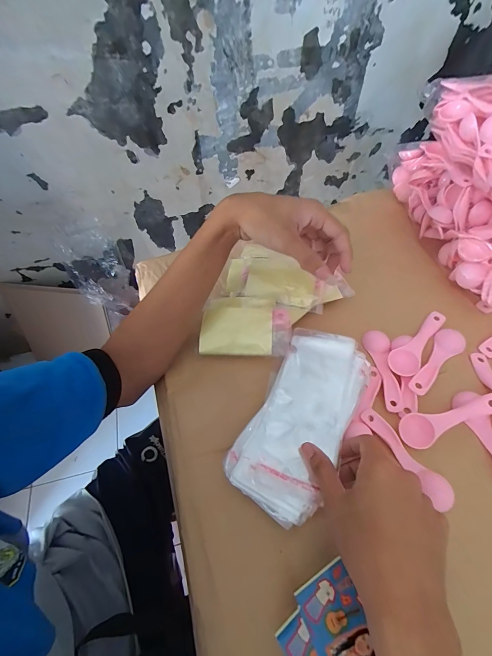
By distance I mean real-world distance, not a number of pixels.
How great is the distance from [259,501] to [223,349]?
0.17m

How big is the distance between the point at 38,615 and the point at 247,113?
100.2 cm

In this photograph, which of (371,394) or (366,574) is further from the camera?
(371,394)

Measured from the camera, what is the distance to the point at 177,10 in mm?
598

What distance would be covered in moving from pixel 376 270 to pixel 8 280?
114.3cm

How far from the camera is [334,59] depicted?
0.73 meters

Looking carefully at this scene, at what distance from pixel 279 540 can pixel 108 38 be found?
3.096ft

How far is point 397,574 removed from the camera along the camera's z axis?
18.3 cm

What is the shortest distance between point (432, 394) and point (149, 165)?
0.89 metres

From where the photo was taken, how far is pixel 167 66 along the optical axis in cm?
67.5

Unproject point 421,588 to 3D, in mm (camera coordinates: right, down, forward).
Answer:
(108, 160, 180)

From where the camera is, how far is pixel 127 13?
596mm

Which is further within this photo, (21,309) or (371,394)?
(21,309)

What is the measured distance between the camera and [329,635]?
21.7 cm

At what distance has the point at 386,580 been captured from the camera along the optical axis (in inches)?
7.14

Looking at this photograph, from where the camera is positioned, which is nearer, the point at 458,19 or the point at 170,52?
the point at 170,52

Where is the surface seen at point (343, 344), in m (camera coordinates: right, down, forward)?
(0.118, 0.020, 0.352)

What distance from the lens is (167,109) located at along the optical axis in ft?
2.43

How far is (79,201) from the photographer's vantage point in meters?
0.85

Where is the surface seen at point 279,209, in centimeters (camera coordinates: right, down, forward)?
(3.4, -12.1, 29.8)

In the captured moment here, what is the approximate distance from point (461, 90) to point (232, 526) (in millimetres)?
624

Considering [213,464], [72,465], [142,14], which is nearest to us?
[213,464]

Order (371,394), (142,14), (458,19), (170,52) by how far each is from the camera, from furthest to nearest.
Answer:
(458,19), (170,52), (142,14), (371,394)
